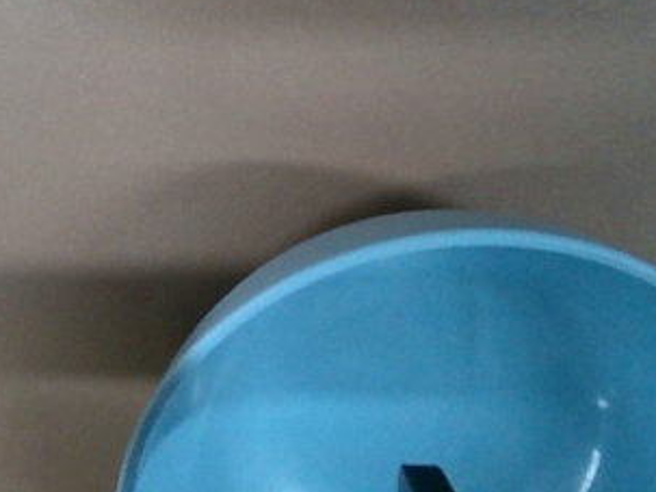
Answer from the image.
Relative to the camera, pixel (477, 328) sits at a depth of twenty-one centimetres.
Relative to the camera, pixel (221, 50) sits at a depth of nineteen centimetres.
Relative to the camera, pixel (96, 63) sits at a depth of nineteen centimetres.
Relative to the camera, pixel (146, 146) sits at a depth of twenty centimetres.
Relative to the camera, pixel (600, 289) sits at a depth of nineteen centimetres.
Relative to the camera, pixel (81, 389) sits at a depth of twenty-two centimetres.
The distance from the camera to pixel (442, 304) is twenty-one centimetres.
